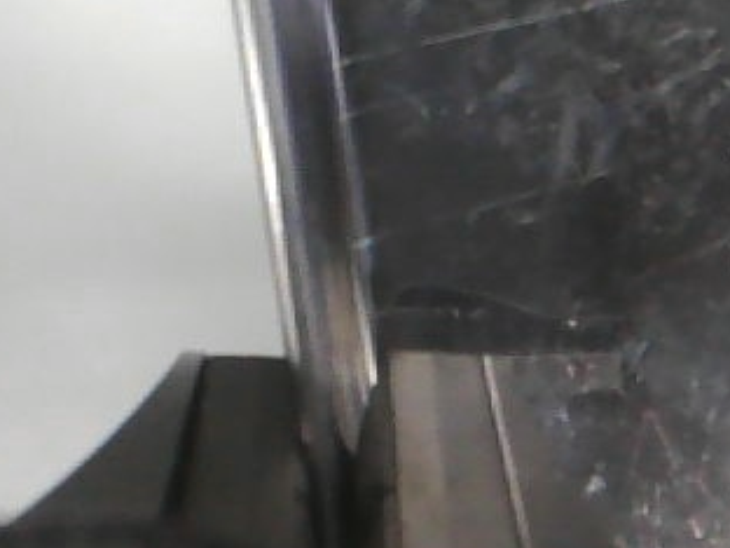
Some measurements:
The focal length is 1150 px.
Query: How far into the scene is the spot at (361,197), counting from the camera? [inches]
Result: About 6.1 inches.
Query: How much distance separates the camera from the spot at pixel (698,195)? [inches]
Result: About 6.0 inches.
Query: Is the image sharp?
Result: No, the image is rather blurry and grainy.
Query: The spot at (665,223) and the spot at (361,197): distance? [inches]
Result: About 1.6 inches.
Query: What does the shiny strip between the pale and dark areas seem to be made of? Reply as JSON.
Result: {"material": "metal"}
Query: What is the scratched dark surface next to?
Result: The scratched dark surface is to the right of a shiny upright strip.
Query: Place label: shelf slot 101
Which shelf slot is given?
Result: Slot 101
